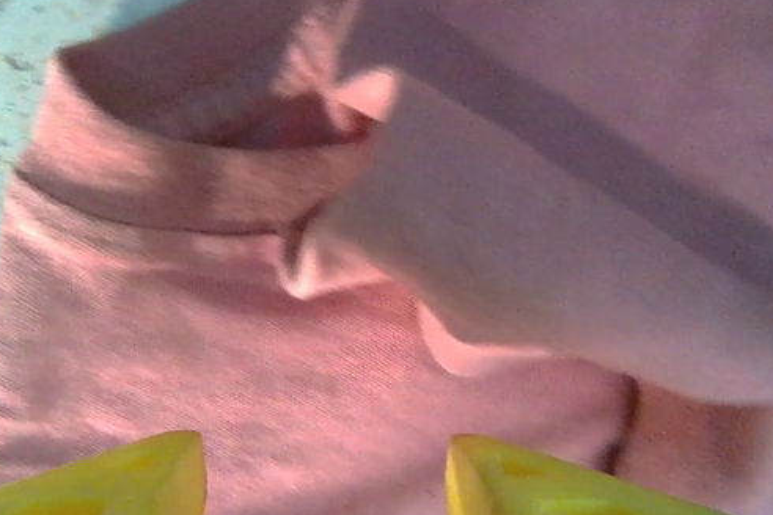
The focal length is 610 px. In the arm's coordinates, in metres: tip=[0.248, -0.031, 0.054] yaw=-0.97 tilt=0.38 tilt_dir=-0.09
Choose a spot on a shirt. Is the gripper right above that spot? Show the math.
Shirt: pixel (175, 369)
Spot straight below the gripper: (275, 362)
Error right in the picture ≈ -0.022 m
Error up in the picture ≈ 0.000 m
Picture right, in the arm's axes = (cos(yaw), sin(yaw)) = (cos(-0.97), sin(-0.97)) = (0.565, -0.825)
Picture up, in the arm's axes = (-sin(yaw), cos(yaw)) = (0.825, 0.565)
Move = error right · picture right + error up · picture up = -0.022 · (0.565, -0.825) + 0.000 · (0.825, 0.565) = (-0.012, 0.018) m
Goal = tip + move = (0.248, -0.031) + (-0.012, 0.018) = (0.236, -0.013) m
Distance to move = √((-0.012)² + 0.018²) = 0.022 m
Lined up (within 0.02 m)? 0.022 ≥ 0.02, so no
